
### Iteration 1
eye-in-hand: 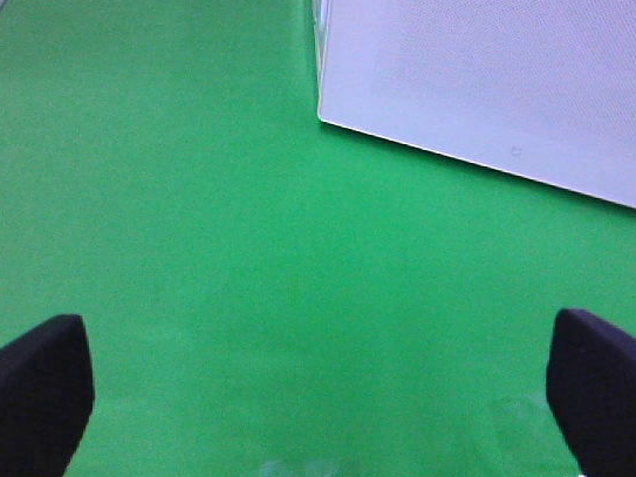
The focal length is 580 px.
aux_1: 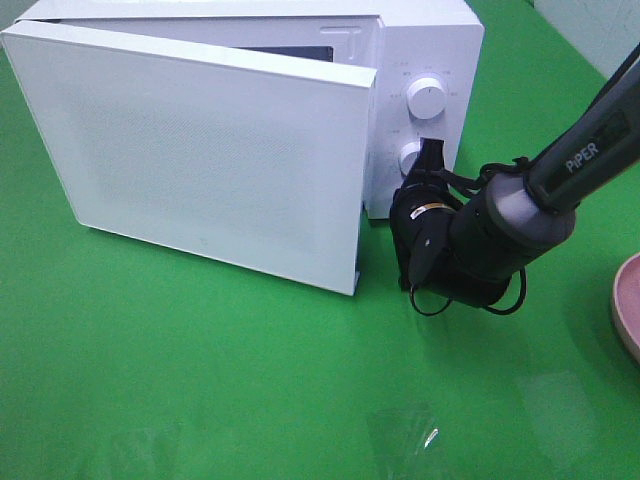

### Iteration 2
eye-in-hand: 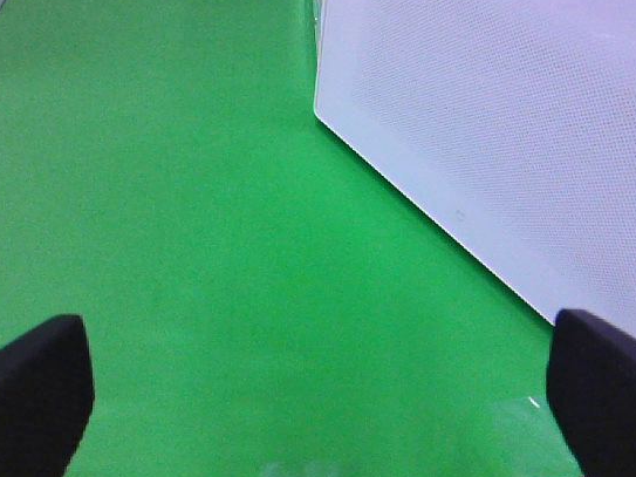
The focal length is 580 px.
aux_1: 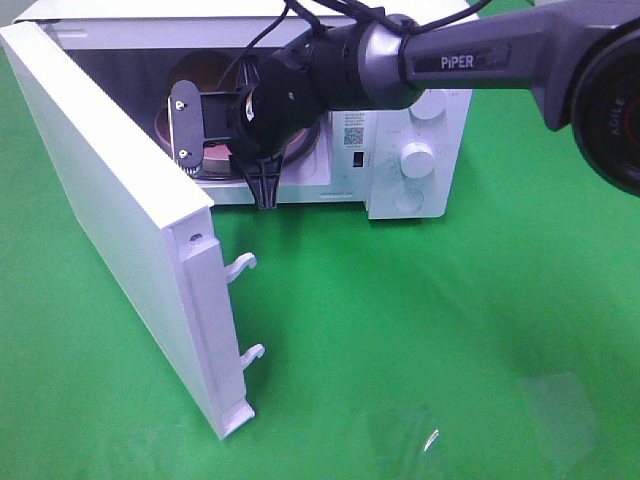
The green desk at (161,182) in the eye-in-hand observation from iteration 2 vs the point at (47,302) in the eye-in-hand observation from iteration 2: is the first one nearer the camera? no
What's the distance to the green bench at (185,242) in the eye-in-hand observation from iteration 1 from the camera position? approximately 43.4 centimeters
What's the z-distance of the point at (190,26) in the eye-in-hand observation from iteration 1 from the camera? approximately 60.6 centimeters
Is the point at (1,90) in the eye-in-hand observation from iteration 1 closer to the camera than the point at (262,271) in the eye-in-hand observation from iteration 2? no
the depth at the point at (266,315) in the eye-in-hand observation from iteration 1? approximately 40.1 centimeters
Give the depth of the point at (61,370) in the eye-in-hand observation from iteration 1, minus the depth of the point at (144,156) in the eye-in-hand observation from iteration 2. -37.5 centimeters
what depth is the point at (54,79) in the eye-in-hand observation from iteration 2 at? approximately 53.8 centimeters
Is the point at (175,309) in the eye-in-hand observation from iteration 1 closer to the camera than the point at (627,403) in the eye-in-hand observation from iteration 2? no
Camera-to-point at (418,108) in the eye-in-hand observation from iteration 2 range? approximately 40.9 centimeters
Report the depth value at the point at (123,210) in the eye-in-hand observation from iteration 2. approximately 44.8 centimeters
